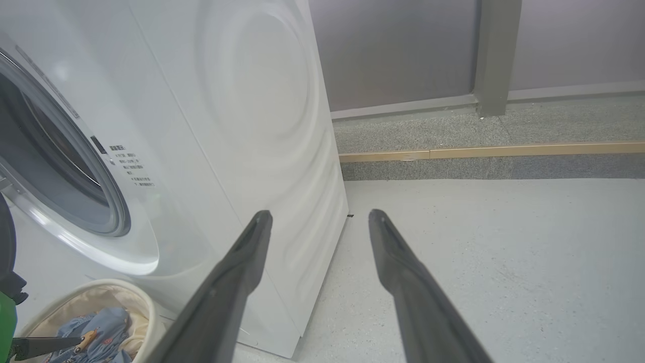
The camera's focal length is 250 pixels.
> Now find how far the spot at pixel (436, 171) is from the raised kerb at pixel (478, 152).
0.135 metres
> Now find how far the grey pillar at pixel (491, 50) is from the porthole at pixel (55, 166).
1.185 metres
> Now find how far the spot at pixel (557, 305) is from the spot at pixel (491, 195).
0.339 metres
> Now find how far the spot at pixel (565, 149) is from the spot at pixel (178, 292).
0.996 metres
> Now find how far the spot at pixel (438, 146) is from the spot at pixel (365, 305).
0.551 metres
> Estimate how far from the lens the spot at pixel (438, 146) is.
0.806 metres
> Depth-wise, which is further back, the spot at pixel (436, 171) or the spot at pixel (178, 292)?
the spot at pixel (436, 171)
